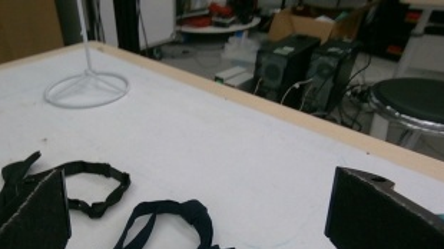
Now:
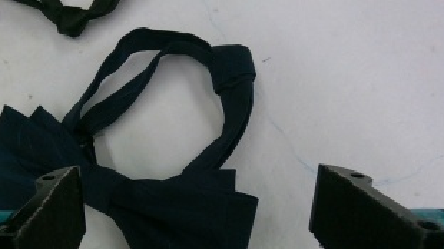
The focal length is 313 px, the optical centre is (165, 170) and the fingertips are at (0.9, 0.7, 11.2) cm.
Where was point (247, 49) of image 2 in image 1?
[197, 200]
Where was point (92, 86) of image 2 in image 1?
[123, 235]
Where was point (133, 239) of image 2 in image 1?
out of view
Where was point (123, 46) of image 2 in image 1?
[135, 212]
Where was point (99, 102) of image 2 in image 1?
[130, 242]
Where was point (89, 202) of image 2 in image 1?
out of view
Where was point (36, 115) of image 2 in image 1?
out of view
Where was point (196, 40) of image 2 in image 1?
[171, 202]
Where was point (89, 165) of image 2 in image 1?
out of view
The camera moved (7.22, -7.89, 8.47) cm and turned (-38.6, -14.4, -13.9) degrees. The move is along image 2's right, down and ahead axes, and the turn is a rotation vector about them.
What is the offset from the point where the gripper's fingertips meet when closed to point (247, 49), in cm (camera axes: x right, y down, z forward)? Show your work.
Match in image 1: (197, 200)
Lens distortion: small
Corrected for the turn = (197, 200) rotated by (38.6, 14.4, 13.9) degrees = (317, -17)
Disparity in x = 317 - 247 = 70 px
Pixels from centre = 317 - 165 = 152 px
Depth = (focal length · move right - pixels from centre · move ahead) / disparity = (313 · 7.22 - 152 · 8.47) / 70 = (2259.86 - 1287.44) / 70 = 972.42 / 70 = 13.9 cm
Right of the camera = (x - centre x) · depth / focal length = (247 - 165) · 13.9 / 313 = 3.6 cm
Down from the camera = (y - centre y) · depth / focal length = (49 - 170) · 13.9 / 313 = -5.4 cm
Offset = (right, down, depth) - fingertips = (3.6, -5.4, 13.9) - (0.9, 0.7, 11.2) = (2.7, -6.1, 2.7) cm
Between the fingers? no
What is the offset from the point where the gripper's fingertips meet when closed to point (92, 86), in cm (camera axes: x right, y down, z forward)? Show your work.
Match in image 1: (123, 235)
Lens distortion: small
Corrected for the turn = (123, 235) rotated by (38.6, 14.4, 13.9) degrees = (217, 9)
Disparity in x = 217 - 92 = 125 px
Pixels from centre = 217 - 165 = 52 px
Depth = (focal length · move right - pixels from centre · move ahead) / disparity = (313 · 7.22 - 52 · 8.47) / 125 = (2259.86 - 440.44) / 125 = 1819.42 / 125 = 14.6 cm
Right of the camera = (x - centre x) · depth / focal length = (92 - 165) · 14.6 / 313 = -3.4 cm
Down from the camera = (y - centre y) · depth / focal length = (86 - 170) · 14.6 / 313 = -3.9 cm
Offset = (right, down, depth) - fingertips = (-3.4, -3.9, 14.6) - (0.9, 0.7, 11.2) = (-4.3, -4.6, 3.4) cm
Between the fingers? no
